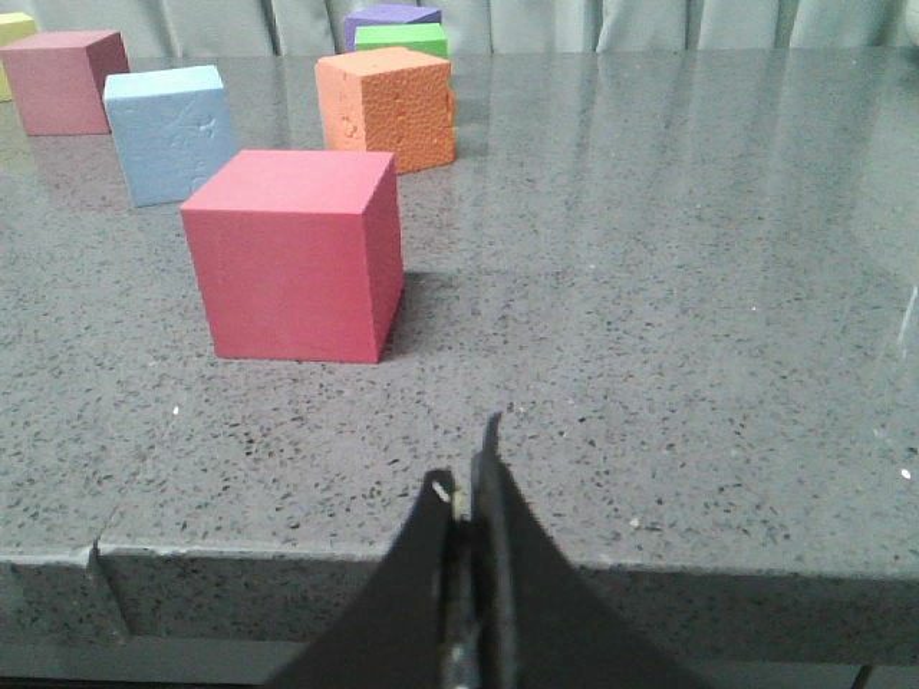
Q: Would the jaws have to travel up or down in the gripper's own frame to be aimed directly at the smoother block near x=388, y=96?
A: up
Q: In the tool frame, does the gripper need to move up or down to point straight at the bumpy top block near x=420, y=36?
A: up
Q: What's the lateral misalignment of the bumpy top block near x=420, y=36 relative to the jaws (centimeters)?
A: left 3.0 centimeters
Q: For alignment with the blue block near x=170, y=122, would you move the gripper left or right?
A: left
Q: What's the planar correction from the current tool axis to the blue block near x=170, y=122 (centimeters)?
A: left 15.8 centimeters, up 4.0 centimeters
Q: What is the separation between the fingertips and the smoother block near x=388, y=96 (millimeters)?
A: approx. 330 millimeters
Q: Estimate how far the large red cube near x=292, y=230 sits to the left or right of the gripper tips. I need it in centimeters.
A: left 5.8 centimeters
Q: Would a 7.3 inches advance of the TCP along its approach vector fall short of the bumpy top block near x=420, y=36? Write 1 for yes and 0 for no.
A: 1
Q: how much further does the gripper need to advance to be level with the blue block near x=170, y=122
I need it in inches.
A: approx. 11.7 inches
